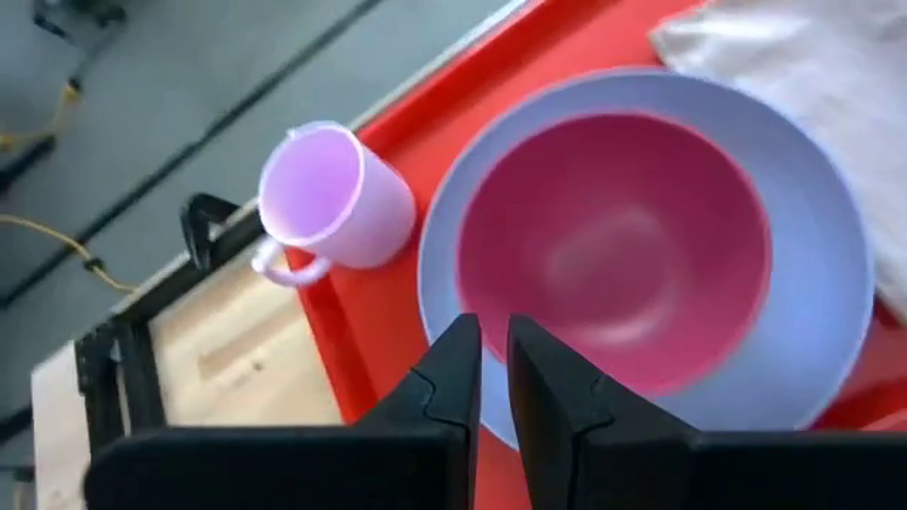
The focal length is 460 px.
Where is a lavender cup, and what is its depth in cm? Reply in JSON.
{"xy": [333, 191], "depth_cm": 36.5}
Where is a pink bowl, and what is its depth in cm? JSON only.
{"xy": [617, 255], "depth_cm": 28.3}
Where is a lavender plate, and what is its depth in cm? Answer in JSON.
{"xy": [836, 269], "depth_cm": 23.8}
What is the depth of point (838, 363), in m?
0.222
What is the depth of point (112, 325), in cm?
46.3
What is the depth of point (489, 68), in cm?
37.2
